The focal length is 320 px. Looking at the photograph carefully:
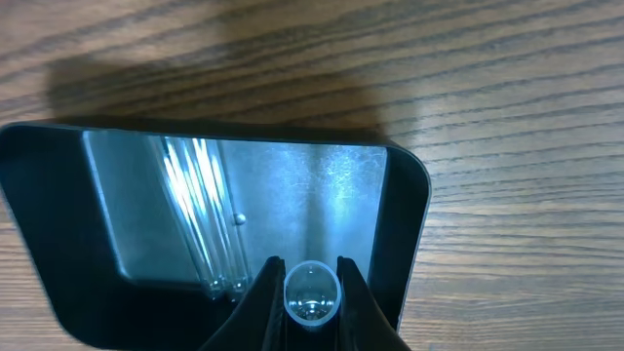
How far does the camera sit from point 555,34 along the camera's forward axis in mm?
141

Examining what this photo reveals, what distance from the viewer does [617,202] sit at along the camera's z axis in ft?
0.57

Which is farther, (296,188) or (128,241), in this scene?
(128,241)

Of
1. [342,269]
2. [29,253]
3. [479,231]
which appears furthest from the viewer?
[479,231]

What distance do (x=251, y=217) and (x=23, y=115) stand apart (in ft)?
0.44

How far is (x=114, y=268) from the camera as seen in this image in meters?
0.20

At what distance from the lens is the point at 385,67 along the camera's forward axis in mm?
151

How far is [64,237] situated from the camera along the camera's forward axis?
0.17 meters

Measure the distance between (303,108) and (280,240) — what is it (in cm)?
8.0

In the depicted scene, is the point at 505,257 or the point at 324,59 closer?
the point at 324,59

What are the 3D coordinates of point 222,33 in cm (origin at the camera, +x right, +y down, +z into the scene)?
(-4.0, -6.7, 14.7)

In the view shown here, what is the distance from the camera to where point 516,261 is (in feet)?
0.63

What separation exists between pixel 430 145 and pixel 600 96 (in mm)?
81

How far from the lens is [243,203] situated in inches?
7.15

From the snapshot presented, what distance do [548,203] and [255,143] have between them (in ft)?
0.54

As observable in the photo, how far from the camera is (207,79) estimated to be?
155 millimetres

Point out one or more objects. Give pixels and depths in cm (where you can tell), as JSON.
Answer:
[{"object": "black tray", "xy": [404, 229], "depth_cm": 15.6}, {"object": "test tube", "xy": [311, 294]}]

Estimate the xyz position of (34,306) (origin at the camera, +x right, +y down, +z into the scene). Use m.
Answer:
(-0.200, 0.093, 0.230)
